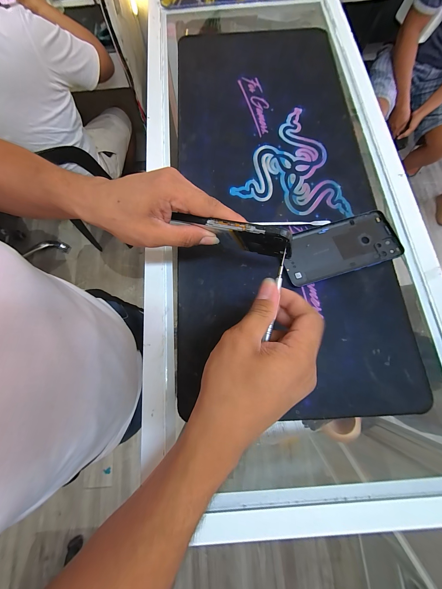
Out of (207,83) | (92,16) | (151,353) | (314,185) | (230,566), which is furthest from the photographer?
(230,566)

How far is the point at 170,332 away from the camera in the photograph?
0.30m

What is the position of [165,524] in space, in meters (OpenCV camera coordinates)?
(-0.038, 0.154, 0.158)

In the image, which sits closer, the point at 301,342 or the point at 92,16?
the point at 301,342

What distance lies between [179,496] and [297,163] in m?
0.42

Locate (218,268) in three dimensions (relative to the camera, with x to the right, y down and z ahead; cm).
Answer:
(-0.4, -3.7, 31.0)

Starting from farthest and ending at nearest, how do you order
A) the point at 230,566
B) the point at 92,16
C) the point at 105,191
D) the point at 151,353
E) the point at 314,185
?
the point at 230,566 > the point at 92,16 > the point at 314,185 > the point at 151,353 > the point at 105,191

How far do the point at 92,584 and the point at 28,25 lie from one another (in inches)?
42.40

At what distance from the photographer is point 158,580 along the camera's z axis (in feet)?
0.52

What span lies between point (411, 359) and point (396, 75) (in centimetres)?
146.7

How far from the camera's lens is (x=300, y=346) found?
0.17m

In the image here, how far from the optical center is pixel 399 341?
0.936 feet

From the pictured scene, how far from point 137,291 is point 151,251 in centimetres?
115.3

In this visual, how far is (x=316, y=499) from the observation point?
0.832 ft

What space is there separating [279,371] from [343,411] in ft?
0.54

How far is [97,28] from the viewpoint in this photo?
772 millimetres

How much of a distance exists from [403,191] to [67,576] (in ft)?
1.87

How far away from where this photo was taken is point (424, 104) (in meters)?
1.06

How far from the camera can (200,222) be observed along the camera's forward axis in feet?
0.72

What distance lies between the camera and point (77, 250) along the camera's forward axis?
4.578 feet

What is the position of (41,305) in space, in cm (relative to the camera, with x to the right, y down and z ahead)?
(-17.5, 1.0, 21.3)

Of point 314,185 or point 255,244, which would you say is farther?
point 314,185
